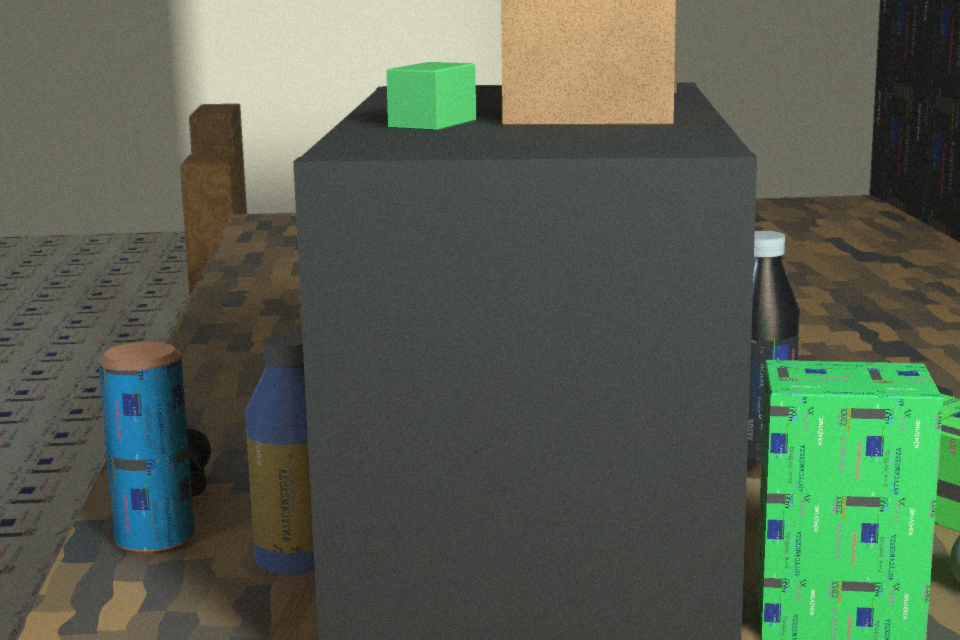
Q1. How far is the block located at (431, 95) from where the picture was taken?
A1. 0.797m

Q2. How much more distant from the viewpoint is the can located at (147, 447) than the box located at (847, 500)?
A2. 0.136m

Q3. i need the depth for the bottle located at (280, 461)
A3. 0.901m

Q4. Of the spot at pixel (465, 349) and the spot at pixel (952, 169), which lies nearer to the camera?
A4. The spot at pixel (465, 349)

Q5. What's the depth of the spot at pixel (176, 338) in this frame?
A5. 1.461m

